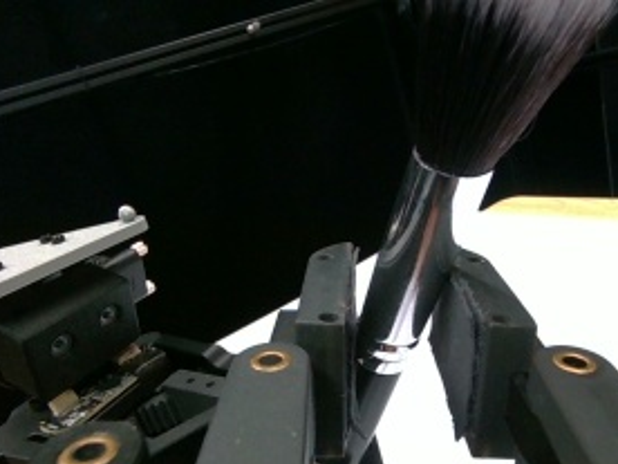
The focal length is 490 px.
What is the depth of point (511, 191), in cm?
156.4
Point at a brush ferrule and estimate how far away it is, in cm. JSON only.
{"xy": [417, 252], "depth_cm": 8.8}
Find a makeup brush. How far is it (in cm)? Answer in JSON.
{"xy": [500, 50], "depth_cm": 6.5}
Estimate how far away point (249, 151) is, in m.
1.10
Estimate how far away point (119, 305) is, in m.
0.17
